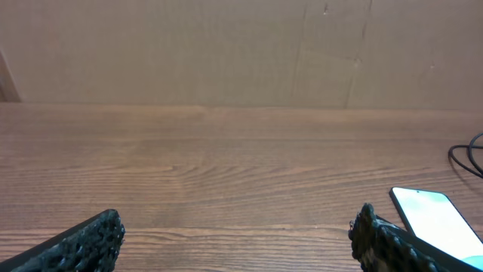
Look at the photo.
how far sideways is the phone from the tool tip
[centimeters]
right by 24.5 cm

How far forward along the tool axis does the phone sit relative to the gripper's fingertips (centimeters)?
about 16.1 cm

